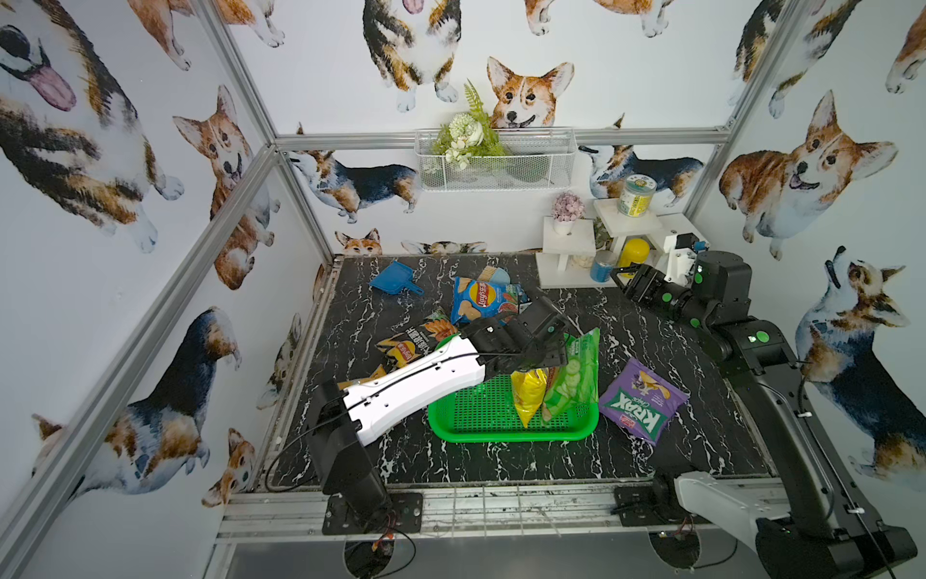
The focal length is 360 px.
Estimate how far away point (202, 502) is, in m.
0.694
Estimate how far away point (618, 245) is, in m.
1.100
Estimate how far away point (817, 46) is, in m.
0.727
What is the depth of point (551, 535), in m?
0.734
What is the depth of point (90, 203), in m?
0.502
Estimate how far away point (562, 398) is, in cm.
81.1
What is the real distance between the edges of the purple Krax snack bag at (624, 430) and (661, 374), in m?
0.186
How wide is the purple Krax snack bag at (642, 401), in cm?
15.4
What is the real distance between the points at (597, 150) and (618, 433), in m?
0.740
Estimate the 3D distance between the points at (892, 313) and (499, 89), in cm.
87.6
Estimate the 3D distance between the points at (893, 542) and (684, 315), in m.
0.307
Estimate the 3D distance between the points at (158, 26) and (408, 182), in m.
0.570
